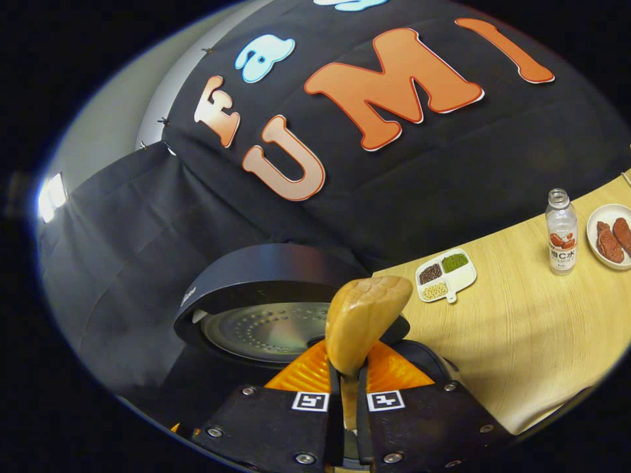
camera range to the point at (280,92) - 45 centimeters.
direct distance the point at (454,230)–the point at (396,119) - 39 centimeters.
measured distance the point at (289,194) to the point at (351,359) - 66 centimeters.
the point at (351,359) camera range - 9 centimeters.
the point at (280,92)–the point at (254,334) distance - 63 centimeters.
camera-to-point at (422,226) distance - 56 centimeters.
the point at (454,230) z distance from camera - 51 centimeters.
